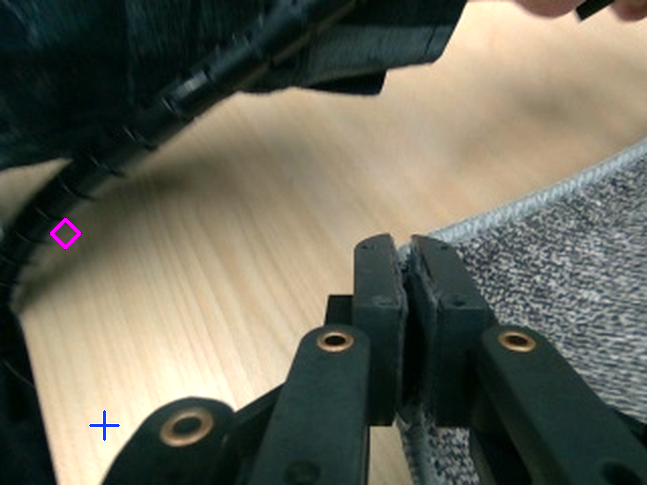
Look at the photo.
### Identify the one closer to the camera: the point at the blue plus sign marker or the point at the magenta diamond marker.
The point at the blue plus sign marker.

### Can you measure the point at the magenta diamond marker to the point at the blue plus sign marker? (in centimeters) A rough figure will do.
Approximately 8 cm.

